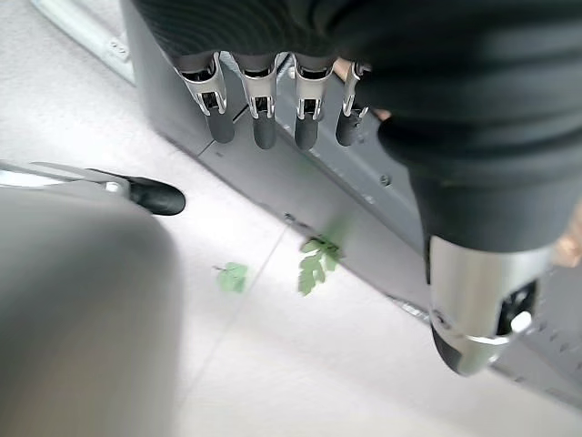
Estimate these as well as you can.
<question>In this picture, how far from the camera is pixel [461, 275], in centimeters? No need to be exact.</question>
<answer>From where the picture was taken, pixel [461, 275] is about 8 centimeters away.</answer>
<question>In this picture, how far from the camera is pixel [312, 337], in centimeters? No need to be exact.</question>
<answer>From where the picture was taken, pixel [312, 337] is about 73 centimeters away.</answer>
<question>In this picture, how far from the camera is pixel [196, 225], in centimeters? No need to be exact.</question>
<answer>From where the picture was taken, pixel [196, 225] is about 60 centimeters away.</answer>
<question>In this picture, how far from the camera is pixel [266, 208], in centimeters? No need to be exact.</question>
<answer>From where the picture was taken, pixel [266, 208] is about 58 centimeters away.</answer>
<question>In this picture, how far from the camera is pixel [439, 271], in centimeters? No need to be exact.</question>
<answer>From where the picture was taken, pixel [439, 271] is about 9 centimeters away.</answer>
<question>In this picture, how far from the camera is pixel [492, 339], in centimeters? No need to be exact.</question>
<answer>From where the picture was taken, pixel [492, 339] is about 9 centimeters away.</answer>
